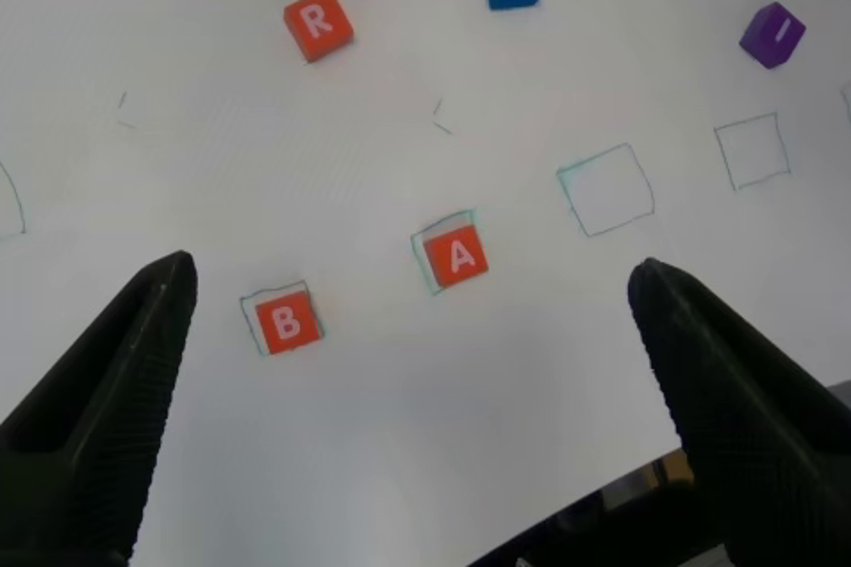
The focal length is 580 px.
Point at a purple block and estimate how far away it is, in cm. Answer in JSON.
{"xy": [773, 36], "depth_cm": 38.3}
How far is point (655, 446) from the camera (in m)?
0.391
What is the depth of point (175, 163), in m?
0.329
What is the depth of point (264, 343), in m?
0.341
